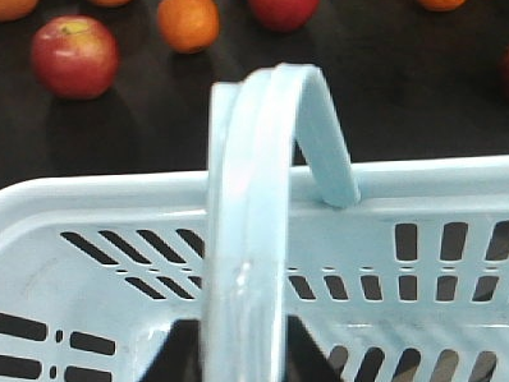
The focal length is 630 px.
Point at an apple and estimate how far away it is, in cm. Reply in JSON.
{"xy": [76, 56], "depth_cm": 67.1}
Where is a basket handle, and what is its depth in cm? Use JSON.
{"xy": [280, 104], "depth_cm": 12.0}
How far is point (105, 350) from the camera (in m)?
0.32
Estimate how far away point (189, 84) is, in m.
0.76
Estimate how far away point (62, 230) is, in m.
0.26
